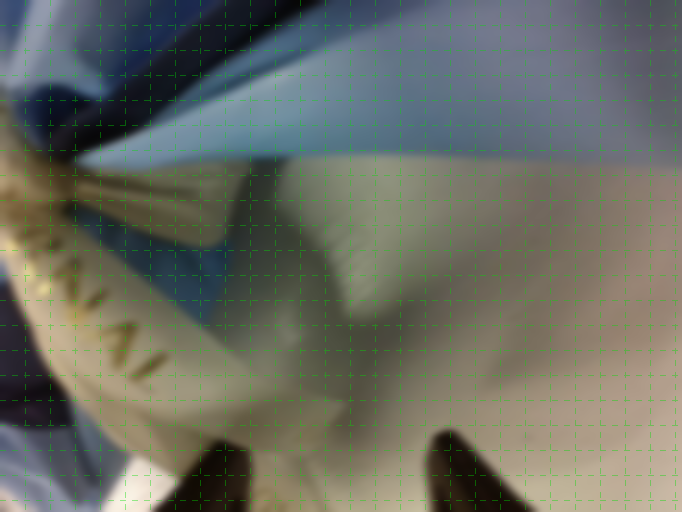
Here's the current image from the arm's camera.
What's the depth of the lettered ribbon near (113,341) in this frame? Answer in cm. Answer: roughly 5.5 centimetres
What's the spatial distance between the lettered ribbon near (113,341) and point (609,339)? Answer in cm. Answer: roughly 13.0 centimetres
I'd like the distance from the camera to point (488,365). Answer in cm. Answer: roughly 10.4 centimetres
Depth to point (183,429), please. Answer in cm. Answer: roughly 6.8 centimetres
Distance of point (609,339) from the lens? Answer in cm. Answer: roughly 9.8 centimetres
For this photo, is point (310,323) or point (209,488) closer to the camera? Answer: point (209,488)
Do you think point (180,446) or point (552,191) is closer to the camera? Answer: point (180,446)
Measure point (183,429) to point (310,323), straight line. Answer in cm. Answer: roughly 5.0 centimetres
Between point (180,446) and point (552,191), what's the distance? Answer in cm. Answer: roughly 11.2 centimetres
